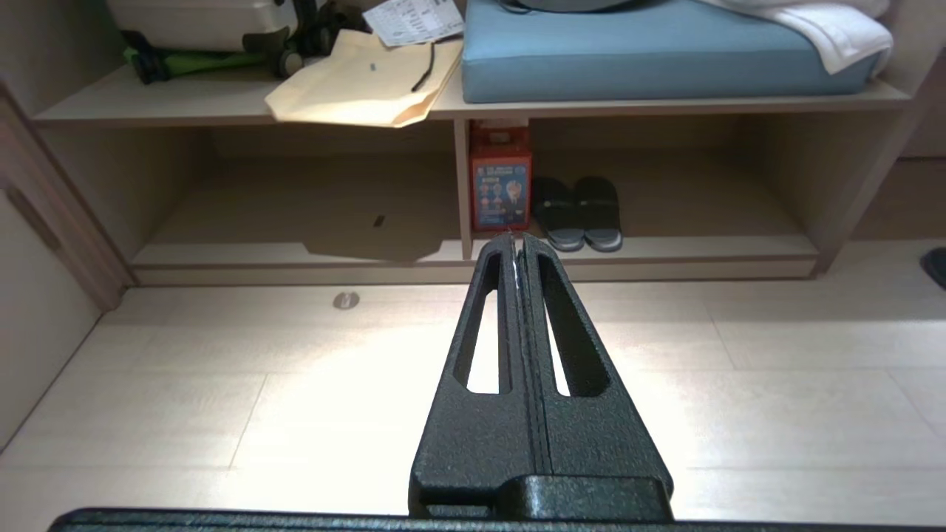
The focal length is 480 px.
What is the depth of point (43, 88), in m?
0.919
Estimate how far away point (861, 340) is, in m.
0.974
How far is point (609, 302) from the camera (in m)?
1.074
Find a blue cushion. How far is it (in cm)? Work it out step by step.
Position in the image: (665, 49)
Edges: (463, 51), (816, 51)
Span in pixels = 816 − 463 = 353 px
Actual span ≈ 59.6 cm
Distance from the camera = focal length × actual span ÷ span in pixels = 480 × 59.6 ÷ 353 = 81.0 cm
